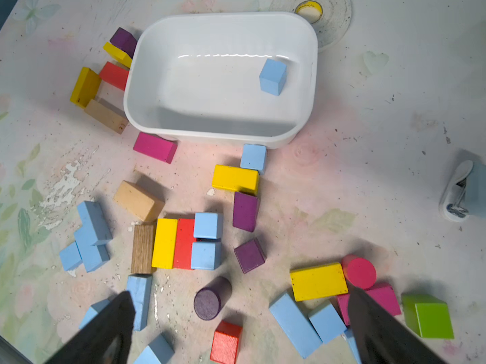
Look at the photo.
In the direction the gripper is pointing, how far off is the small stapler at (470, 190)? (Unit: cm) Around 14.6 centimetres to go.
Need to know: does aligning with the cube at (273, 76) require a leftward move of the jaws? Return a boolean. False
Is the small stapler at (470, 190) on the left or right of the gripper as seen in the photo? My answer: right.
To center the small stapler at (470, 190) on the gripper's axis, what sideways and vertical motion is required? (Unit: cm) Shift 24.7 centimetres right and 3.8 centimetres down.
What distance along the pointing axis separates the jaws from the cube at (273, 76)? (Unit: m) The cube at (273, 76): 0.269 metres.
